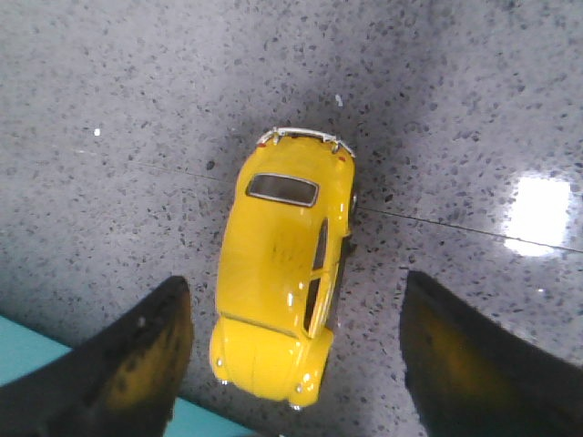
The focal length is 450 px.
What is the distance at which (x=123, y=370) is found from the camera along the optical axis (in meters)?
0.068

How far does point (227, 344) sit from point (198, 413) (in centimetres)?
5.7

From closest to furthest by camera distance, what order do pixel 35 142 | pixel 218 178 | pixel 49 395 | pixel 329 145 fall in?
pixel 49 395
pixel 329 145
pixel 218 178
pixel 35 142

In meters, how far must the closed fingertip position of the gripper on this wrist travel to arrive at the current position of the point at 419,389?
0.034

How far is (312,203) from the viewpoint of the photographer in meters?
0.154

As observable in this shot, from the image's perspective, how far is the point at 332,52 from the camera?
0.595 feet

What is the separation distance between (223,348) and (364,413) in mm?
66

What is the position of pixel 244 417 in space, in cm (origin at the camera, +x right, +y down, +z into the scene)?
(-2.1, 9.6, 20.0)

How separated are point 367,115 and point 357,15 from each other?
0.129ft

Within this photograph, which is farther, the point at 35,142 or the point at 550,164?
the point at 35,142

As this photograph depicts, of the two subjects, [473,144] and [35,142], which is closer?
[473,144]

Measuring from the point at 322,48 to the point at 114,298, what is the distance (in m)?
0.150

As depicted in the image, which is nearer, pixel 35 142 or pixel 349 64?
pixel 349 64

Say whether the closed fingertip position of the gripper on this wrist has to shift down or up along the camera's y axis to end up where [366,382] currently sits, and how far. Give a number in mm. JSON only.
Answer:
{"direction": "down", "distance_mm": 41}

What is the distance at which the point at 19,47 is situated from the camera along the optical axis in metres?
0.227

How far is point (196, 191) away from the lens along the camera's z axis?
20.2 centimetres

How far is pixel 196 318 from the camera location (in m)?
0.205

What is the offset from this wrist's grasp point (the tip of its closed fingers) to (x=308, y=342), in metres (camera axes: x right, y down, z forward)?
(0.006, 0.018, 0.046)

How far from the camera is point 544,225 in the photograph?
0.163 m

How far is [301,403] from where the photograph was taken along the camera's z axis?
166 mm

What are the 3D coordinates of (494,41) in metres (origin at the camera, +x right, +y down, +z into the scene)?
(0.073, -0.058, 0.164)

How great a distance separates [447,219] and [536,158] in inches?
1.47

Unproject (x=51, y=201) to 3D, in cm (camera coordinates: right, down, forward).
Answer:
(-12.0, 0.1, 22.5)

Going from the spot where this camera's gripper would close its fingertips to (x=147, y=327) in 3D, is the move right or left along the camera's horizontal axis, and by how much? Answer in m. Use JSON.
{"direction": "left", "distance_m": 0.026}

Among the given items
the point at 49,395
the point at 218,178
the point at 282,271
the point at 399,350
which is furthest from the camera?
the point at 218,178

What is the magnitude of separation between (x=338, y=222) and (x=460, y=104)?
0.208 ft

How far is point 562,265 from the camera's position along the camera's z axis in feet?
0.530
